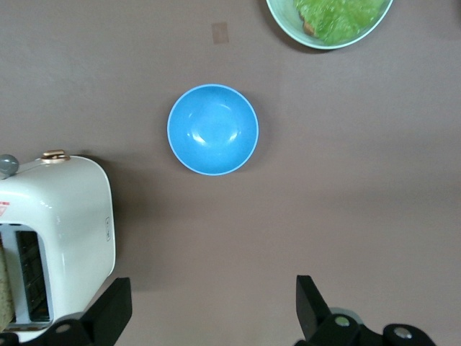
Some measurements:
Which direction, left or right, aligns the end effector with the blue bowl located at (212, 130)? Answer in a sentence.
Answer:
In this image, the blue bowl located at (212, 130) sits on the gripper's left.
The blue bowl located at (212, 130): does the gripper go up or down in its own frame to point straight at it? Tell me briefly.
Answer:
Shift up.
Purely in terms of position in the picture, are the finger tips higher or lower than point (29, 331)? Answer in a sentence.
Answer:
The finger tips are higher in the picture.
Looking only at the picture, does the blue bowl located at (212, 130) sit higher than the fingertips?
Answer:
Yes.
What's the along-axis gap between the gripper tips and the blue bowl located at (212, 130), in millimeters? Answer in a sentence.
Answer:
Moving straight along its axis, the tool tip reaches the level of the blue bowl located at (212, 130) after 297 millimeters.
